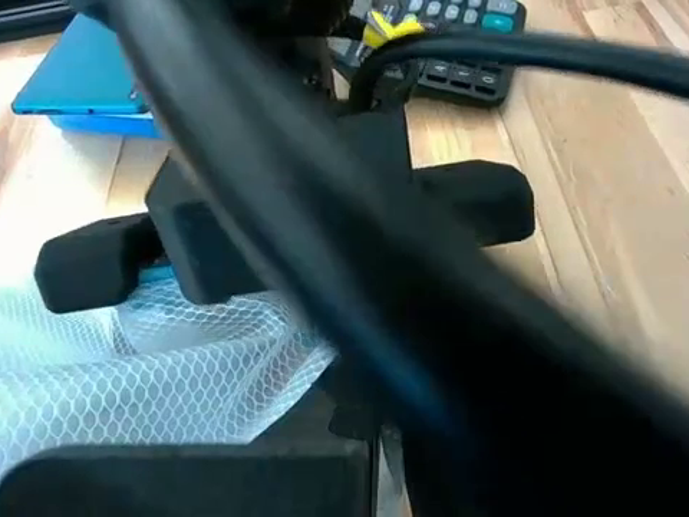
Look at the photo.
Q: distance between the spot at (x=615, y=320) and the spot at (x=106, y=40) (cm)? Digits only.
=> 38.9
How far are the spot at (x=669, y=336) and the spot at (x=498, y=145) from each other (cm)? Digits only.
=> 15.1
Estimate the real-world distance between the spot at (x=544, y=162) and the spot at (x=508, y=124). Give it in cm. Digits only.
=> 4.1
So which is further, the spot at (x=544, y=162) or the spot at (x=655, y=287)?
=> spot at (x=544, y=162)
